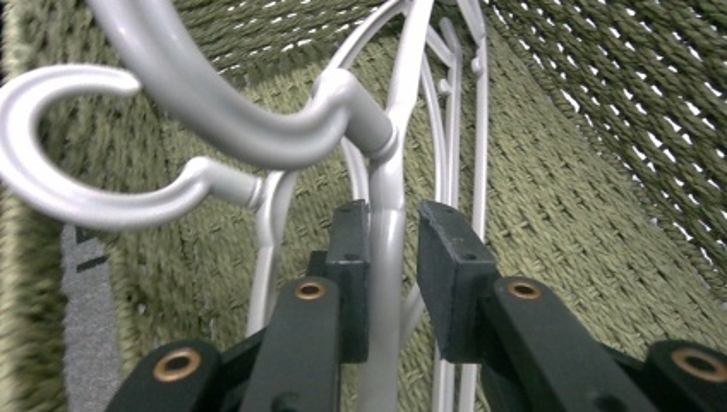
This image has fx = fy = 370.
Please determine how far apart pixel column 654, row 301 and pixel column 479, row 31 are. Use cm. 18.6 cm
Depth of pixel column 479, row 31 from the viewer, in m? 0.245 m
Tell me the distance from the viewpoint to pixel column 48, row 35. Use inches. 6.3 in
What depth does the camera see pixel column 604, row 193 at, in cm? 20.7 cm
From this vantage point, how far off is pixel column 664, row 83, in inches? 6.8 in
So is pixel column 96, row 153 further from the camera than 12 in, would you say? No
